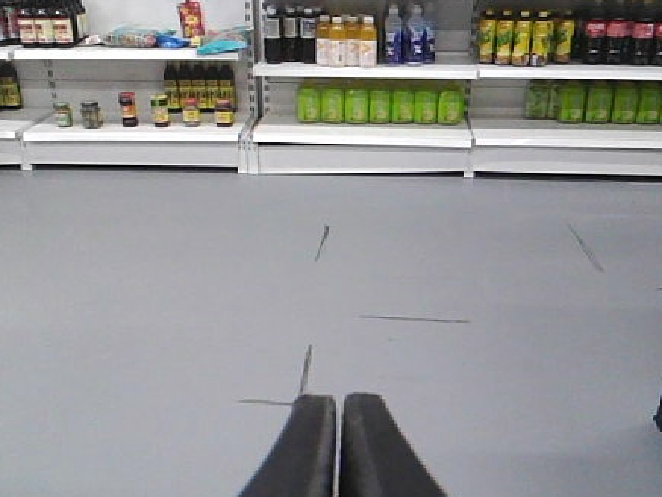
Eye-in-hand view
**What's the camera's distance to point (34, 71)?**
About 3.46 m.

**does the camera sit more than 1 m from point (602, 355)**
Yes.

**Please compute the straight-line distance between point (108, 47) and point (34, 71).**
About 0.54 m.

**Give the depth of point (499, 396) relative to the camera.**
About 1.73 m.

